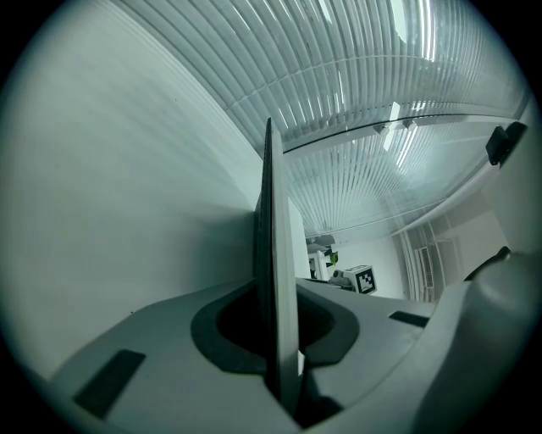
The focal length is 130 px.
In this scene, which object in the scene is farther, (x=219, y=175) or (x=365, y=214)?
(x=365, y=214)

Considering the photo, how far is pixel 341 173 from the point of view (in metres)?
0.50

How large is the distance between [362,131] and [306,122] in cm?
17.7

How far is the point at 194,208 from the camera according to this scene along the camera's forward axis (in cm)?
11.9

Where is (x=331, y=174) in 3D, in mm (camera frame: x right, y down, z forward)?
(258, -181, 502)

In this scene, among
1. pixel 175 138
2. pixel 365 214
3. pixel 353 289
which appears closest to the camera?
pixel 175 138

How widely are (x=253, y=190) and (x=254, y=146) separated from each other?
0.503ft

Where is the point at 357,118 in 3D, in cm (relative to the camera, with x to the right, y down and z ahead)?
(22.5, -25.6, 24.5)

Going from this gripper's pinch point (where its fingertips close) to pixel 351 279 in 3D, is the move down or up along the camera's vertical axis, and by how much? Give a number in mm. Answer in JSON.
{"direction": "down", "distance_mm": 86}

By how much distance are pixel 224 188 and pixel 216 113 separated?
0.485 ft

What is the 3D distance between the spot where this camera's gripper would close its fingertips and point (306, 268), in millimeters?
593

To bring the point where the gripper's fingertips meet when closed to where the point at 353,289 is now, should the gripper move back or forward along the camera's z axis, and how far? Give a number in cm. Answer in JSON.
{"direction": "forward", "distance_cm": 11.2}

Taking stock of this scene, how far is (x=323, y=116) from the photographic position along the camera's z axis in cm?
25.0

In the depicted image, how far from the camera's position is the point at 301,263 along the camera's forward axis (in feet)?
1.87

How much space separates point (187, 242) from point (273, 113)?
0.30m

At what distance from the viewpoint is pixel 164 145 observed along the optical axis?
0.09 m

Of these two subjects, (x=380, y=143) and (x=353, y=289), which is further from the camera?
(x=380, y=143)

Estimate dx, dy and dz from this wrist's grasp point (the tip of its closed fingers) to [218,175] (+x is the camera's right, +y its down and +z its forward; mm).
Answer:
(-80, -110, 53)

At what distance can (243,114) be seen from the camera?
0.23m

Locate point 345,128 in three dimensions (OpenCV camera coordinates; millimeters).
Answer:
(203, -242, 281)

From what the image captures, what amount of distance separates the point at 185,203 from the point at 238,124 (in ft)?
0.81

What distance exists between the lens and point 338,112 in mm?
236

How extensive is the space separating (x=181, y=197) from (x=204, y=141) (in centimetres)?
9.3

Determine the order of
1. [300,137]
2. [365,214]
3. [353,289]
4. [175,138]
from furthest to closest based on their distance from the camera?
[365,214], [300,137], [353,289], [175,138]

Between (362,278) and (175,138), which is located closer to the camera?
(175,138)

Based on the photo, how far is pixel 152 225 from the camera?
0.251 feet

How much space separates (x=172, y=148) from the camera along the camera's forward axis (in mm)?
101
